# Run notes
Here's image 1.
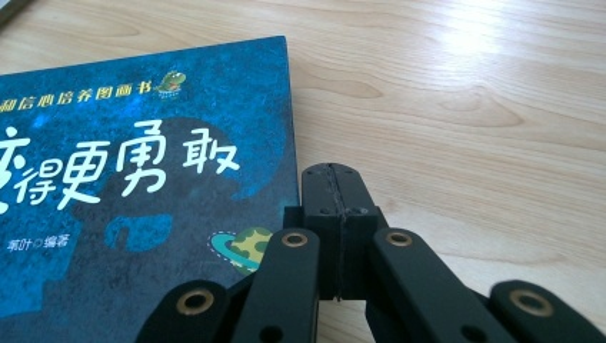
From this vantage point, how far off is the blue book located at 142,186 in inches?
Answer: About 4.1 inches
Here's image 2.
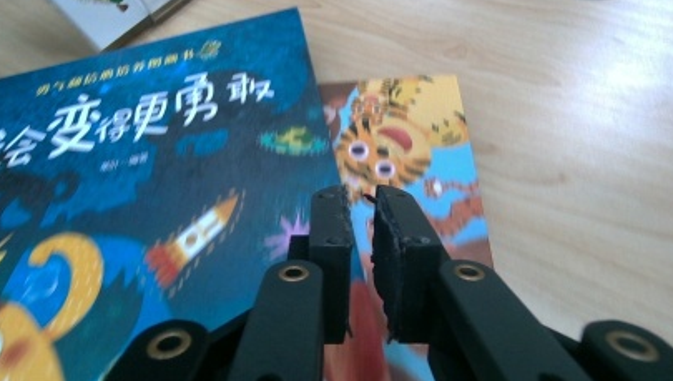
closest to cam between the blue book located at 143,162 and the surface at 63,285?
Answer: The surface at 63,285
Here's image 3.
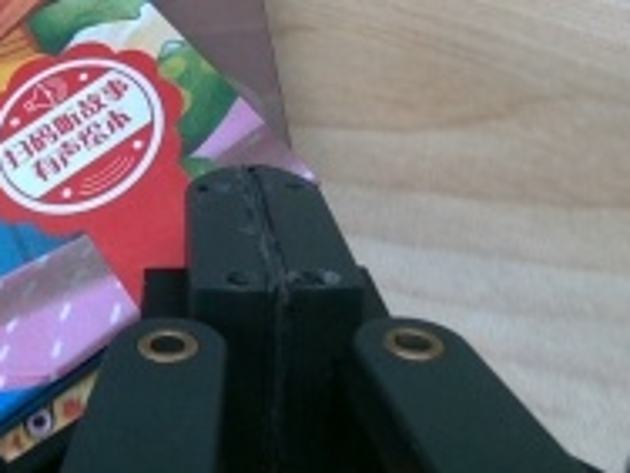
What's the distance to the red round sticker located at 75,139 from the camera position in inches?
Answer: About 4.2 inches
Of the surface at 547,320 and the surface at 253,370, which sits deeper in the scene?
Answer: The surface at 547,320
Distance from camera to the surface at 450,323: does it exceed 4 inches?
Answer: Yes
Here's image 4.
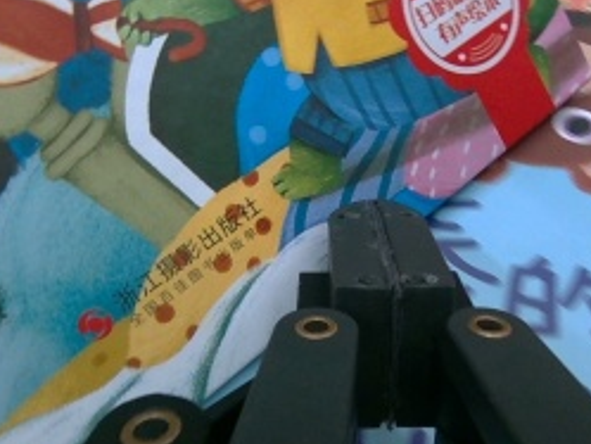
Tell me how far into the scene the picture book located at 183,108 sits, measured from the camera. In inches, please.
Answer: About 4.4 inches
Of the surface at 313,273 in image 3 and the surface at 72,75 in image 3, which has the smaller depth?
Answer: The surface at 313,273 in image 3
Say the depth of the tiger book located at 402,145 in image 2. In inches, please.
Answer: About 6.3 inches
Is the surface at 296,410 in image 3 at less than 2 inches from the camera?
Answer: No
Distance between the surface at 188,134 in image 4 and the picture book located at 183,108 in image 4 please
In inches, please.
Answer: About 0.2 inches
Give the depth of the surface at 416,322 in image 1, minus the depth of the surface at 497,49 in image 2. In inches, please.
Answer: -6.5 inches
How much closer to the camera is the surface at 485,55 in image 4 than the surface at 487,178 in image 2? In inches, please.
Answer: 2.0 inches
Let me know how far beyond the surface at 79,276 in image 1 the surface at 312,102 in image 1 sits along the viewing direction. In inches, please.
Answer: About 2.9 inches
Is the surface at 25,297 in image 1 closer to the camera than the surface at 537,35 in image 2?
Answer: Yes
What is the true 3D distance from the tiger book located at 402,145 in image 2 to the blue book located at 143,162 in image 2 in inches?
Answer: About 4.6 inches
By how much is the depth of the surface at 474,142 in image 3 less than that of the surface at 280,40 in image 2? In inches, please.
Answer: 1.9 inches
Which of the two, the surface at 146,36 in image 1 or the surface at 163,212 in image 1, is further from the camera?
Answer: The surface at 146,36 in image 1
